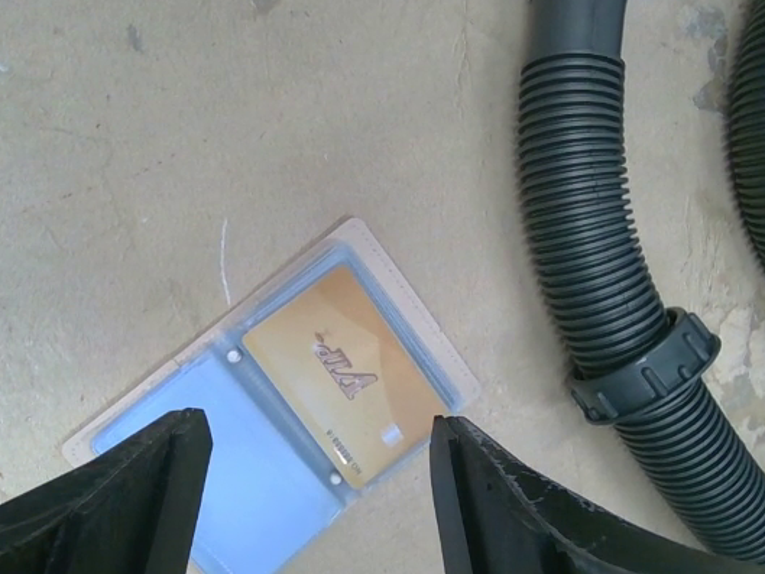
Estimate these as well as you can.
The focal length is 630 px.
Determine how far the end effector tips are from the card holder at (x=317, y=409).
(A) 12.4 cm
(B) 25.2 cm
A
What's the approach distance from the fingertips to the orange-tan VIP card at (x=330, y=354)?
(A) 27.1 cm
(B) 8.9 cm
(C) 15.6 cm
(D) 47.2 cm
B
